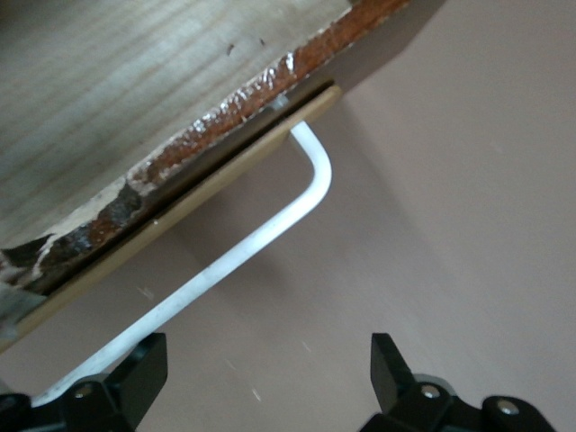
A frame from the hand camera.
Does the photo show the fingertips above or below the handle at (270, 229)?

below

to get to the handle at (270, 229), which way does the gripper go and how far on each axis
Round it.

0 in to the right, 2 in up, 1 in back

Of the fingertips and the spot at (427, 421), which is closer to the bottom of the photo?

the spot at (427, 421)

